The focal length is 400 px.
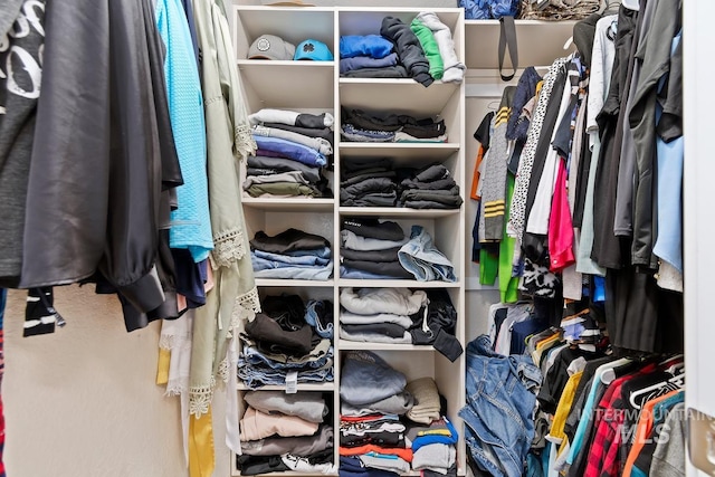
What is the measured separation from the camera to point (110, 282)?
461 mm

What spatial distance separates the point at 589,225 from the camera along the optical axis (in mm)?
1025

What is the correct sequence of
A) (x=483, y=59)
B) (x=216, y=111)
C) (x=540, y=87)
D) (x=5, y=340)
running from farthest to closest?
(x=483, y=59)
(x=540, y=87)
(x=216, y=111)
(x=5, y=340)

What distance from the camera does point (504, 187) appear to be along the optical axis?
1442 millimetres

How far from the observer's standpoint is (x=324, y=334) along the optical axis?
61.9 inches

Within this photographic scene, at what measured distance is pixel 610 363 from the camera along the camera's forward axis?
3.55 ft

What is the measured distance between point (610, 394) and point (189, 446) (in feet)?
3.61

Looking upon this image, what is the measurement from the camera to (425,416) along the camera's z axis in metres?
1.61

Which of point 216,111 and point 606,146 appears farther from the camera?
point 606,146

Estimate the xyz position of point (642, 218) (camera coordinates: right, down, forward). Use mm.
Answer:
(588, -41, 813)

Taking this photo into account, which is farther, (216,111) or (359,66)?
(359,66)

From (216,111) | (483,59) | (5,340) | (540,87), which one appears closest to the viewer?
(5,340)

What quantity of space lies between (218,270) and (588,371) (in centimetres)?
104

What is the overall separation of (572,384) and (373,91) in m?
1.24

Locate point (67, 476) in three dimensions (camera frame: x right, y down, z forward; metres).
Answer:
(-0.47, 0.39, 0.65)

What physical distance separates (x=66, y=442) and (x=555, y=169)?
1304mm

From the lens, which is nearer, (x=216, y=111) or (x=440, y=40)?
(x=216, y=111)

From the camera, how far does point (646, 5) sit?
35.3 inches

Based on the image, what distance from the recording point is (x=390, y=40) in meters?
1.58

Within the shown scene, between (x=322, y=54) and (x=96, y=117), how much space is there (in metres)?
1.27

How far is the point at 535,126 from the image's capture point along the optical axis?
4.24ft

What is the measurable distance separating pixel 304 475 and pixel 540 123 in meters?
1.55

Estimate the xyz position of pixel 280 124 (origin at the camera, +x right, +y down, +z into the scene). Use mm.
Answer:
(-311, -463, 1604)
